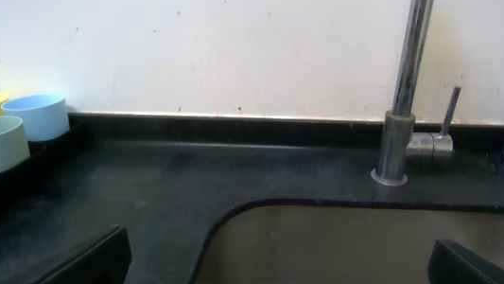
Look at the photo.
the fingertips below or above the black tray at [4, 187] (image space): below
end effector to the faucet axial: 10.7 inches
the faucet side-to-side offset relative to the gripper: 5.9 inches right
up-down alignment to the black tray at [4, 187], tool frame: 5.4 inches down
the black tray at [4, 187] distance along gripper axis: 8.2 inches
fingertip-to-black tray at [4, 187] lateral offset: 12.6 inches left
